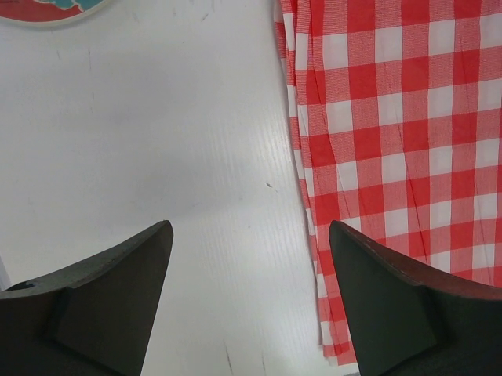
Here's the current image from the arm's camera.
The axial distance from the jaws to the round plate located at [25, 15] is 20 cm.
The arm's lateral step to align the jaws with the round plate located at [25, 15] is 18 cm left.
